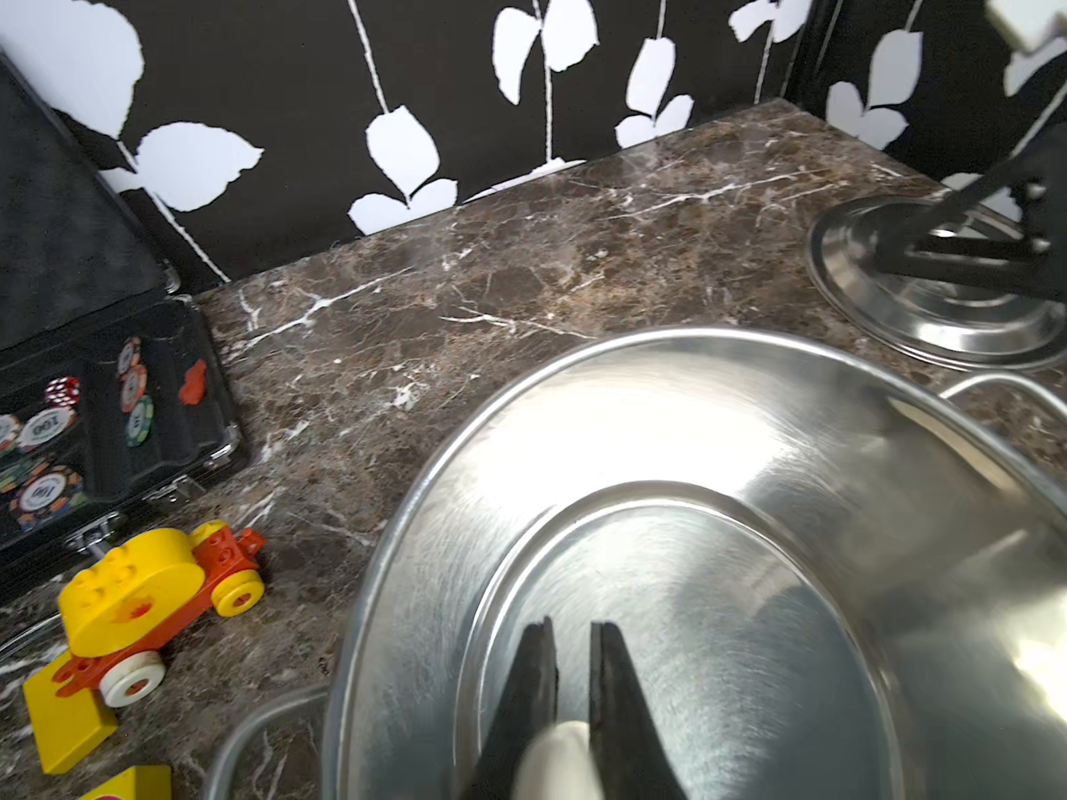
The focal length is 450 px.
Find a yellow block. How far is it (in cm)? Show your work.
Position in the image: (115, 601)
Opposite edges: (103, 557), (153, 627)
Size in the image = sqrt((153 - 103)**2 + (627 - 557)**2) = 86 px
Actual size ~ 4.8 cm
Depth = focal length * actual size / size in the image = 450 * 4.8 / 86 = 25.1 cm
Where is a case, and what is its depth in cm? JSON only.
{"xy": [61, 281], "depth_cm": 39.3}
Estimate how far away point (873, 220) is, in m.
0.520
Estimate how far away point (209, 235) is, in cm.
48.8
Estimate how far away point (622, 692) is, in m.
0.073
